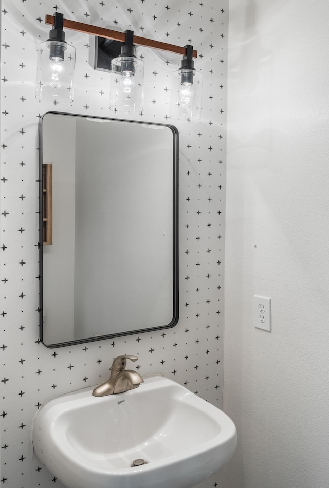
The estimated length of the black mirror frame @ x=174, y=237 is 2.4 ft.
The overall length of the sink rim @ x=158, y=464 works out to 1.9 ft.
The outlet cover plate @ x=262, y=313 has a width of 0.2 ft.
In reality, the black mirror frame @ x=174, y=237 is 1.6 ft wide.
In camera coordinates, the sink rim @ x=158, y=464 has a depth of 4.9 ft.
